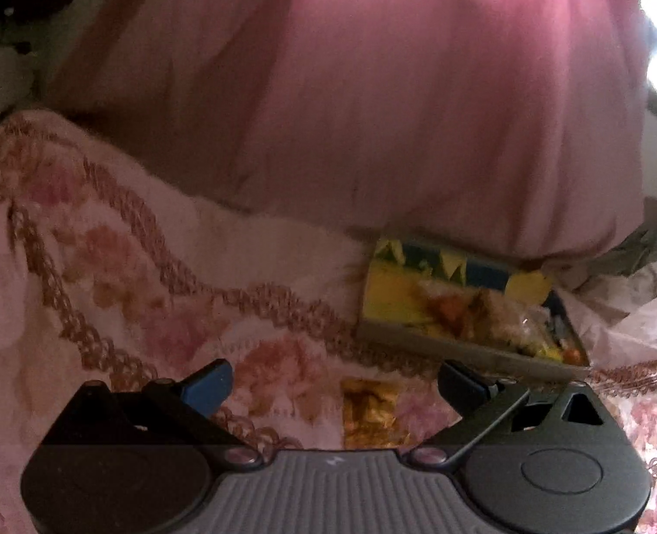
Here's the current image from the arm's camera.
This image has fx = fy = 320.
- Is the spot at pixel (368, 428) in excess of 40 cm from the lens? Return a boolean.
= False
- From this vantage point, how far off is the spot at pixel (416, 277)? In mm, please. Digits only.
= 520
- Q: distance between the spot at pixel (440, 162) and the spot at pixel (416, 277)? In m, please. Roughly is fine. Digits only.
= 0.27
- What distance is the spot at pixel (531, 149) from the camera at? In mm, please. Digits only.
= 479
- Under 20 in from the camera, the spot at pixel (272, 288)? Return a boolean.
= True
